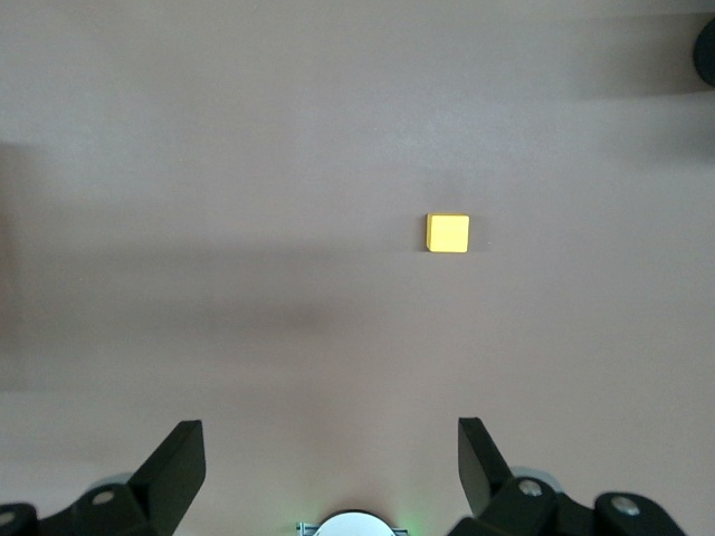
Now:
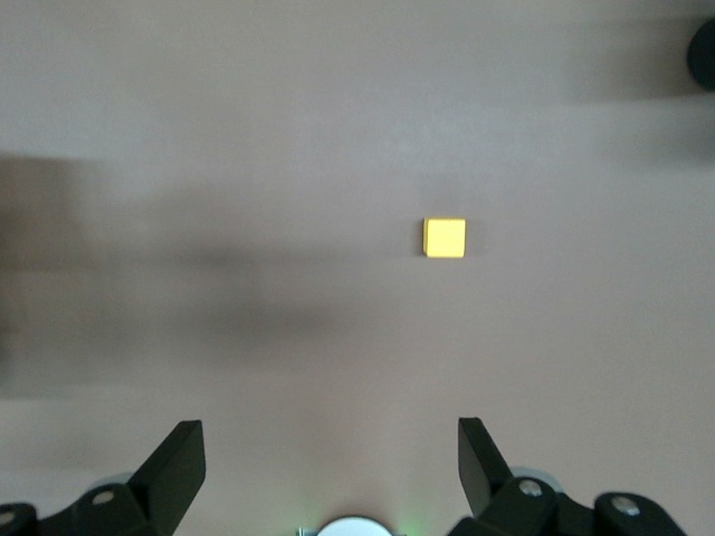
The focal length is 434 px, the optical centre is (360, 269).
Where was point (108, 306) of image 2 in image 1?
[110, 299]
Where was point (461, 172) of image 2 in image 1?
[465, 168]
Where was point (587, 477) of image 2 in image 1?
[587, 477]
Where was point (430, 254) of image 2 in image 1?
[434, 249]
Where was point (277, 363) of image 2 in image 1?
[279, 358]
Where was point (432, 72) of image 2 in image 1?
[437, 67]
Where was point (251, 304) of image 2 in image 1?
[254, 298]
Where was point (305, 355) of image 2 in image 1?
[307, 350]
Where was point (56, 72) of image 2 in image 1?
[60, 64]
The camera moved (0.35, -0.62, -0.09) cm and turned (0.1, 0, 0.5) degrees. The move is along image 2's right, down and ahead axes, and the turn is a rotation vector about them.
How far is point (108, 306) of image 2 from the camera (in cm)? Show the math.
Match in image 1: (110, 299)
Lens distortion: small
Without the rotation = (110, 299) rotated by (-0.1, 0, -0.5) degrees = (110, 302)
Shift in y = 302 − 306 = -4 px, too small to triangulate
Depth by eye ≈ 66.2 cm
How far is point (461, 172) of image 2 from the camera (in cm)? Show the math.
Match in image 1: (465, 168)
Lens distortion: small
Without the rotation = (465, 168) rotated by (-0.1, 0, -0.5) degrees = (464, 168)
Shift in y = 168 − 172 = -4 px, too small to triangulate
Depth by eye ≈ 60.7 cm
